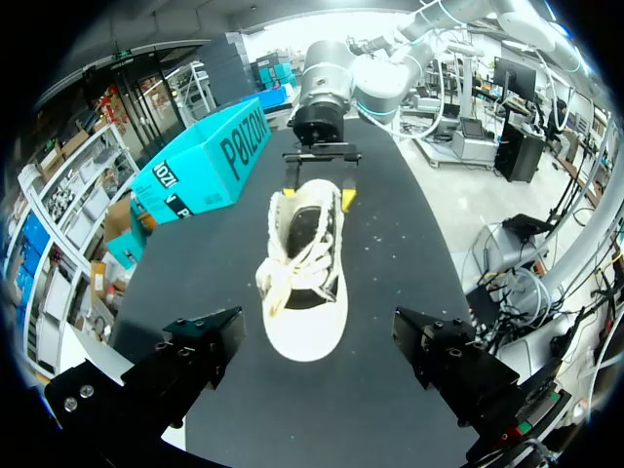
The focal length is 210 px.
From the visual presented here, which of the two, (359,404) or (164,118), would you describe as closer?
(359,404)

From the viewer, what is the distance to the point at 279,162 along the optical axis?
506 millimetres

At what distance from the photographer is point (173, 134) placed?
2636 millimetres

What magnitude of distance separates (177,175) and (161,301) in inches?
10.27

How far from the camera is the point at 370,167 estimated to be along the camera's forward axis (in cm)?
41.7

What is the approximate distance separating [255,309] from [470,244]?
1240 mm

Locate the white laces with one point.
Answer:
(292, 263)

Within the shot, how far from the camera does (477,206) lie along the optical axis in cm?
117.6

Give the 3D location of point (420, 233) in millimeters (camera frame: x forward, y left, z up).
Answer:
(284, -155, 10)

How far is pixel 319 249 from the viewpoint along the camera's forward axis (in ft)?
0.652

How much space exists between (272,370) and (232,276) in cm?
16.0

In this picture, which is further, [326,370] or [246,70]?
[246,70]

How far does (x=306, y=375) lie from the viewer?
0.194m

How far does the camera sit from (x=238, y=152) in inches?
17.11

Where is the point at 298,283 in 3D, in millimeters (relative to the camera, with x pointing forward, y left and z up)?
(194, 18, -41)

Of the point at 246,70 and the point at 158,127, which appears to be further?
the point at 158,127

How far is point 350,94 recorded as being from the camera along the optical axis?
12.02 inches

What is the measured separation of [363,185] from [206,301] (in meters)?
0.345
